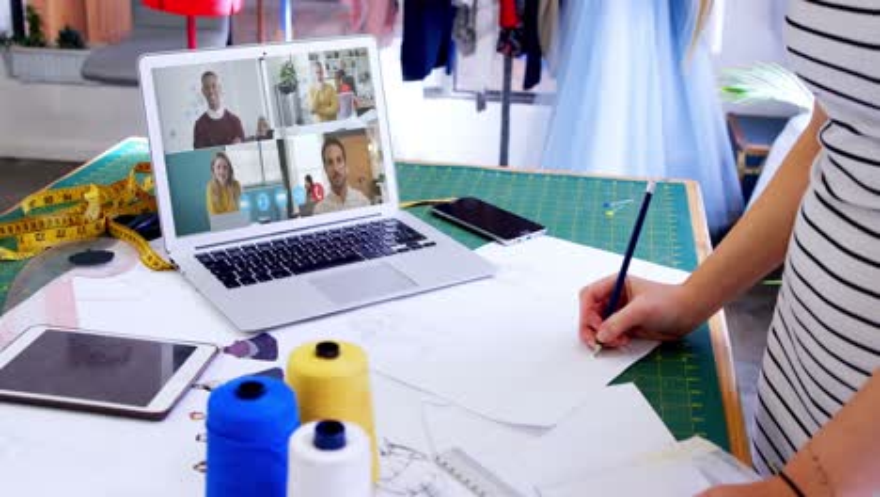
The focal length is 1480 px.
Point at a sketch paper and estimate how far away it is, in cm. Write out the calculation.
Position in the image: (510, 336)
Endpoints: (375, 366), (683, 279)
Span in pixels = sqrt((683 - 375)^2 + (366 - 279)^2) = 320 px
Physical span: about 32.3 cm
Distance from the camera = focal length * physical span / span in pixels = 1480 * 32.3 / 320 = 149.4 cm
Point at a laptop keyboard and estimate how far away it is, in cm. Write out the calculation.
Position in the image: (311, 253)
Endpoints: (207, 268), (433, 241)
Span in pixels = sqrt((433 - 207)^2 + (268 - 241)^2) = 228 px
Physical span: about 25.5 cm
Distance from the camera = focal length * physical span / span in pixels = 1480 * 25.5 / 228 = 165.5 cm
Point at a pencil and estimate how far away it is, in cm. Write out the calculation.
Position in the image: (627, 258)
Endpoints: (595, 354), (653, 181)
Span in pixels = sqrt((653 - 595)^2 + (354 - 181)^2) = 182 px
Physical span: about 18.8 cm
Distance from the camera = focal length * physical span / span in pixels = 1480 * 18.8 / 182 = 152.9 cm
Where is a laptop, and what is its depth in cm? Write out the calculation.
Position in the image: (279, 176)
Endpoints: (158, 55), (399, 296)
Span in pixels = sqrt((399 - 158)^2 + (296 - 55)^2) = 341 px
Physical span: about 38.4 cm
Distance from the camera = focal length * physical span / span in pixels = 1480 * 38.4 / 341 = 166.7 cm
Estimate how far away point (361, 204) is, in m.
1.76
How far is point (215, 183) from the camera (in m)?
1.66
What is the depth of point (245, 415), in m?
1.13
